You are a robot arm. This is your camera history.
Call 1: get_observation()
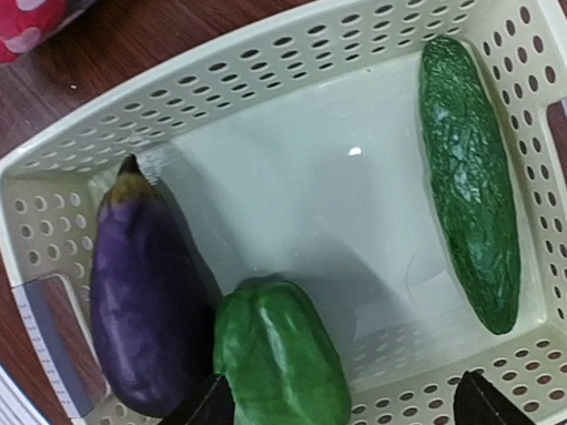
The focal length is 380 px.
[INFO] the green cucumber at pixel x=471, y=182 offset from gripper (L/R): right 6.3 cm
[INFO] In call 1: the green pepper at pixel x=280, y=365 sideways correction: left 2.7 cm
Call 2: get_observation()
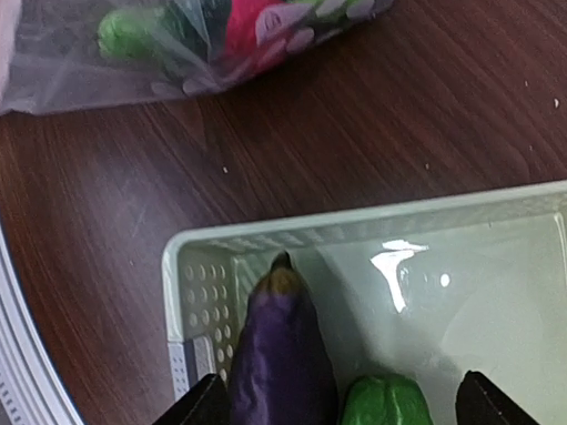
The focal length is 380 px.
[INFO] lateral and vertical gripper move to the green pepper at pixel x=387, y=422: right 3.0 cm, then down 11.6 cm
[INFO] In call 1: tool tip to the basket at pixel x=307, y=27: 13.0 cm
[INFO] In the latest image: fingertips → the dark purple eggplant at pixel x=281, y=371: 12.9 cm
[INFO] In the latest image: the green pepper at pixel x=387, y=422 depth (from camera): 19.7 cm
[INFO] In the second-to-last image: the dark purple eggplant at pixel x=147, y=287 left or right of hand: left
